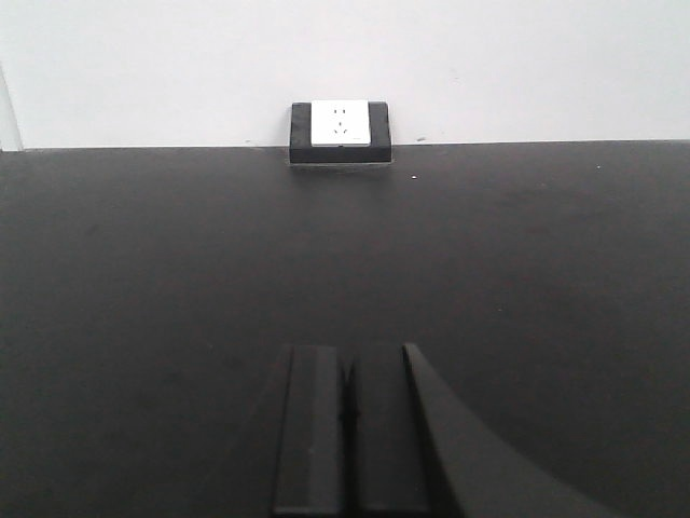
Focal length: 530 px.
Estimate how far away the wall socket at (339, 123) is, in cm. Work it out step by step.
Physical span ≈ 8.5 cm
Edges: (311, 123), (369, 123)
Apparent span = 369 - 311 = 58 px
Depth = focal length · physical span / apparent span = 530 · 8.5 / 58 = 77.7 cm
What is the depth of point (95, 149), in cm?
83.1
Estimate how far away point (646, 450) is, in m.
0.31
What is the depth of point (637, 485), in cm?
28.6
